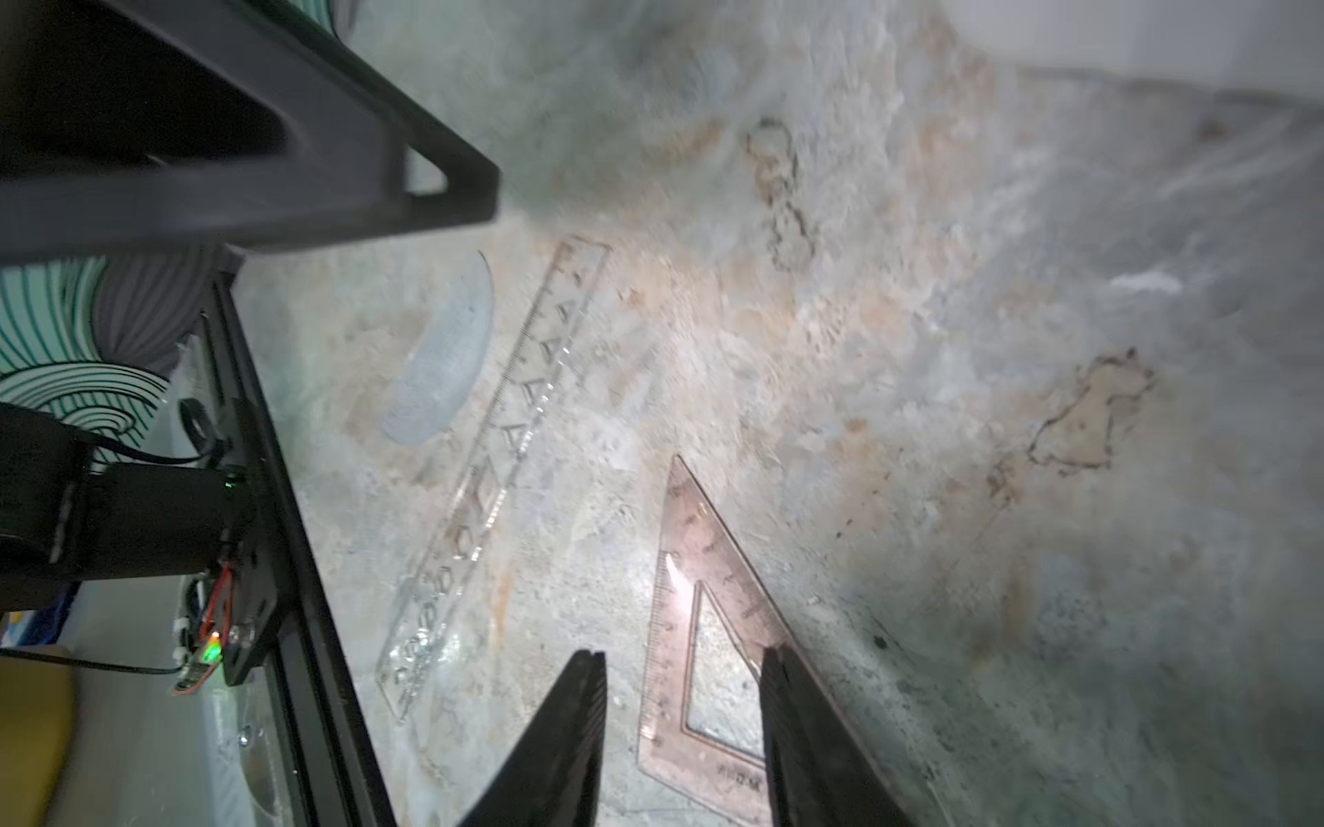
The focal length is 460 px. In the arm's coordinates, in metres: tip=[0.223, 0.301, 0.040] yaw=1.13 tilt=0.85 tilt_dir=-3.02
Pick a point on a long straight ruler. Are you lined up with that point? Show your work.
Long straight ruler: pixel (429, 595)
Spot straight below the gripper: (744, 637)
Error right in the image ≈ -0.149 m
Error up in the image ≈ -0.002 m
Image right, in the arm's axes = (cos(yaw), sin(yaw)) = (cos(1.13), sin(1.13)) = (0.427, 0.904)
Image up, in the arm's axes = (-sin(yaw), cos(yaw)) = (-0.904, 0.427)
Move = error right × image right + error up × image up = -0.149 × (0.427, 0.904) + (-0.002) × (-0.904, 0.427) = (-0.062, -0.136) m
Target = tip + move = (0.223, 0.301) + (-0.062, -0.136) = (0.161, 0.165) m
Length of the move = √((-0.062)² + (-0.136)²) = 0.149 m
Lined up (within 0.02 m)? 0.149 ≥ 0.02, so no
